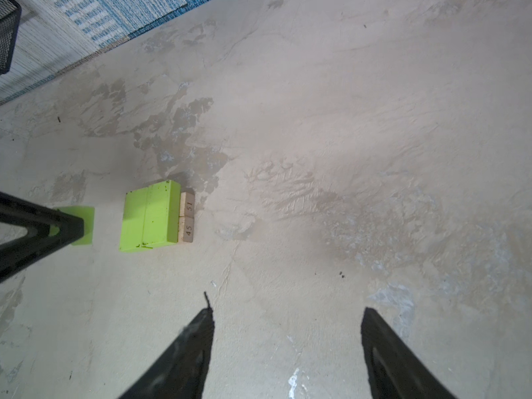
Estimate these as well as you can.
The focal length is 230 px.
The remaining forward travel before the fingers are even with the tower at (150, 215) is 5.3 inches.
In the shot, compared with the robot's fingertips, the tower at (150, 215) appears higher.
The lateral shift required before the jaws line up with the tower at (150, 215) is 5.3 inches to the left.
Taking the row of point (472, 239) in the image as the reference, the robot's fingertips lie below it.
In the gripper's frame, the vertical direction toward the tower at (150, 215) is down.
